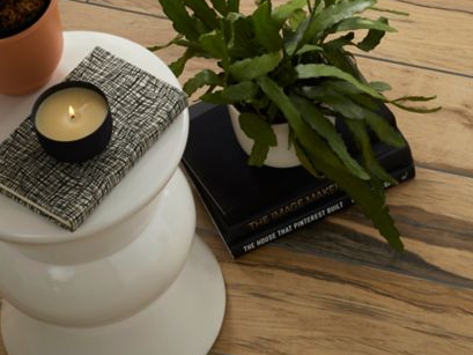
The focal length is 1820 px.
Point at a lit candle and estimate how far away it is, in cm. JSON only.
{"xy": [73, 120], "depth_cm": 204.5}
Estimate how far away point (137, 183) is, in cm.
206.1
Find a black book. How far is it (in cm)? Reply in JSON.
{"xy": [264, 186], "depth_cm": 241.3}
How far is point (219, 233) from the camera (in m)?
2.470
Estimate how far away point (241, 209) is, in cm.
239.3
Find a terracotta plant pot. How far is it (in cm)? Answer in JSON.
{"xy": [10, 51], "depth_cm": 205.9}
